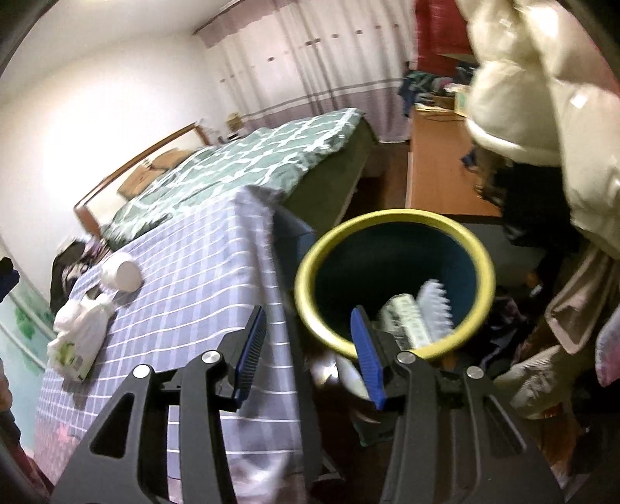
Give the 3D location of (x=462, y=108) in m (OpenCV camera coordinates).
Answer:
(0.947, -0.889, 1.018)

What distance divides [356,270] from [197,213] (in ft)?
0.99

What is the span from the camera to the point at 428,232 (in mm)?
312

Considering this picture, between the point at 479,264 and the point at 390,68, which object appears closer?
the point at 479,264

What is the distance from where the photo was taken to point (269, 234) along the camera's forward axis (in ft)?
1.20

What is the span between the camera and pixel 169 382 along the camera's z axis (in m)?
0.07

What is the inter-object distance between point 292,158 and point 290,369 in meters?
0.97

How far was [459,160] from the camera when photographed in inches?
25.77

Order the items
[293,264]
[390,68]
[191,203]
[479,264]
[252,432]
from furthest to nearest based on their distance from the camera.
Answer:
[390,68] > [191,203] > [293,264] > [479,264] > [252,432]

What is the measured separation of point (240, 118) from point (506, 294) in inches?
142.76

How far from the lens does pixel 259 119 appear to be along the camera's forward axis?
2917 mm

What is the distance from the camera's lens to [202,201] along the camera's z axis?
1.09 m

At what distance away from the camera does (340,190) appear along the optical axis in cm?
127.8

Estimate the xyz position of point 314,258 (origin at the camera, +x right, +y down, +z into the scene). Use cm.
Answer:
(0.8, 0.5, 31.9)

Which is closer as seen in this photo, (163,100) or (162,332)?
(162,332)

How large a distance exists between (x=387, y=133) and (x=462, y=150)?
6.708ft

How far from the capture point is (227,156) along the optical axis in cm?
179.2
